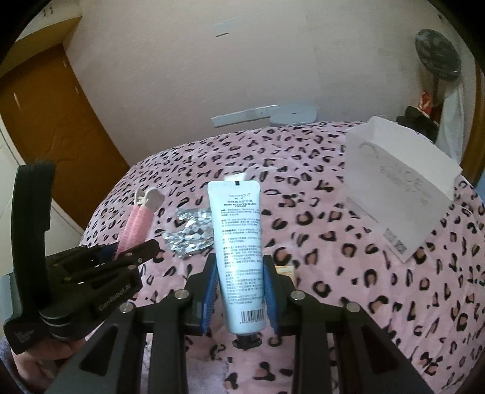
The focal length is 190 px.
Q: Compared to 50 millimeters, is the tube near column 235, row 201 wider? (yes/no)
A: No
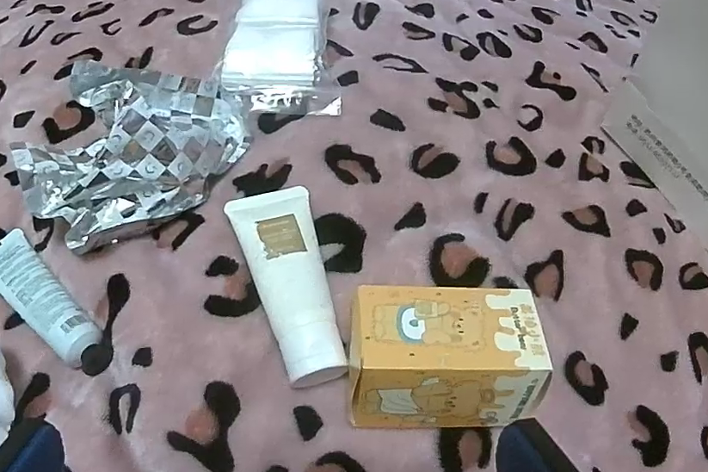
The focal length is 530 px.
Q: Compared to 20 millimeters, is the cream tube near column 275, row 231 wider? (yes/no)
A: Yes
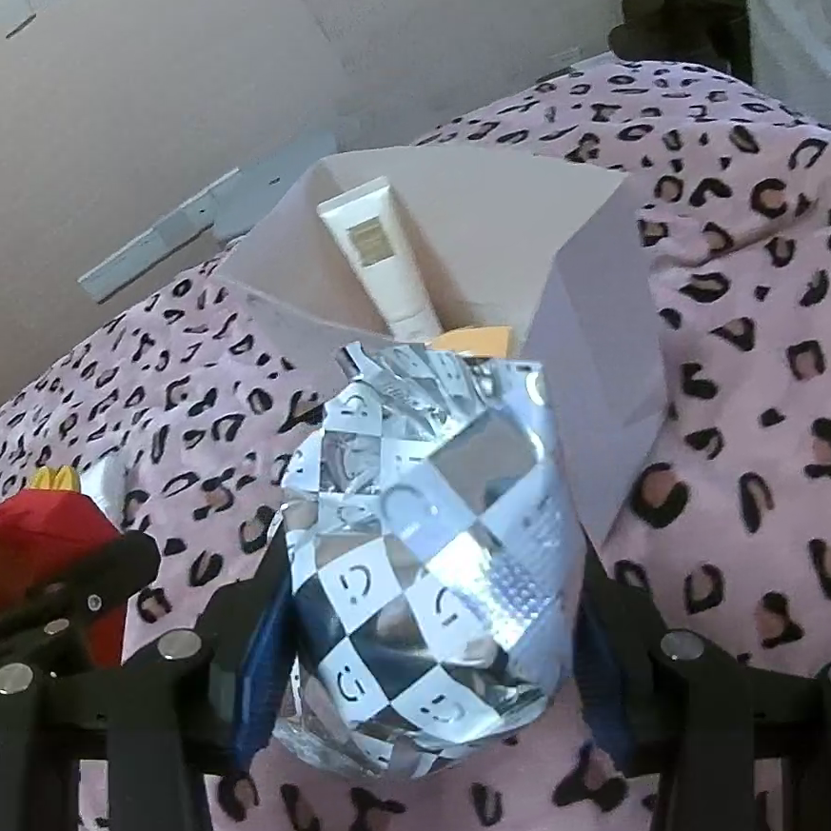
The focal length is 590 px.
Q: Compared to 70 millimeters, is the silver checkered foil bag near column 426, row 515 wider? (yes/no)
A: No
